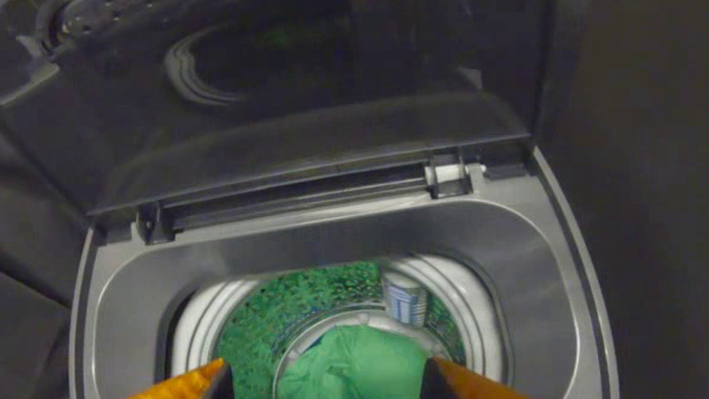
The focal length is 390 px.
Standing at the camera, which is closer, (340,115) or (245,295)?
(340,115)

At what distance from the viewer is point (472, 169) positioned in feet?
0.874

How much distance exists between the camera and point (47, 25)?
0.137m

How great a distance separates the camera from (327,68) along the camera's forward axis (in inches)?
7.84

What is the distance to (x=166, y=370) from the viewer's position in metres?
0.312

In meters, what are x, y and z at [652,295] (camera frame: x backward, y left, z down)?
(-0.182, -0.183, 0.062)

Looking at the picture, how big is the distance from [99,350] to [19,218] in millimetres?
737

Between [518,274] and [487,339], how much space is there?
2.91 inches

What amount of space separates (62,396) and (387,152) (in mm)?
1484

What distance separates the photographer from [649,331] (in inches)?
7.00

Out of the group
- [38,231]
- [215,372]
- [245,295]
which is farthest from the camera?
[38,231]

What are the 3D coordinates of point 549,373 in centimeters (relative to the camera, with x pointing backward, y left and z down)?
(-22.5, -13.9, 13.6)

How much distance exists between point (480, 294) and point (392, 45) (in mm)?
241

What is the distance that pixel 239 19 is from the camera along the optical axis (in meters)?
0.165

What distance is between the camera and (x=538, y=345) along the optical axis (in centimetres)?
24.6

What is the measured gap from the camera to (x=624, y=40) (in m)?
0.177

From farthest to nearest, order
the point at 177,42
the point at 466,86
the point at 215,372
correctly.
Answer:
the point at 466,86 → the point at 177,42 → the point at 215,372

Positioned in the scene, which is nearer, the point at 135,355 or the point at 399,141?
the point at 399,141

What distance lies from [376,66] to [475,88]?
6.4 cm

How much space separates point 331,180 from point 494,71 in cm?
13.6

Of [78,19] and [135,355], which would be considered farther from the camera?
[135,355]

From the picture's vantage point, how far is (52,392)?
87.6cm

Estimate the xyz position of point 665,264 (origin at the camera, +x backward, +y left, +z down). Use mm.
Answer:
(-176, -186, 39)
